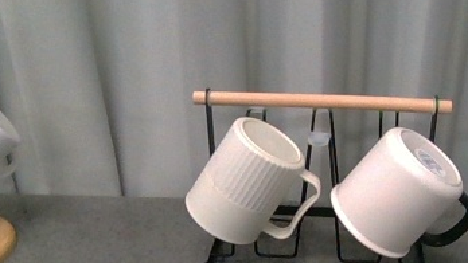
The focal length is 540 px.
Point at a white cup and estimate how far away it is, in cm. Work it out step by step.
Location: (242, 185)
Edge pixels: (223, 239), (289, 139)
Span in pixels = √((289 - 223)² + (239 - 139)²) = 120 px
Physical span ≈ 11.5 cm
Depth = focal length · physical span / span in pixels = 540 · 11.5 / 120 = 51.8 cm
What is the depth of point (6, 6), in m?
0.567
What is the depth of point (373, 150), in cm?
48.6
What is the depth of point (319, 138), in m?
0.492
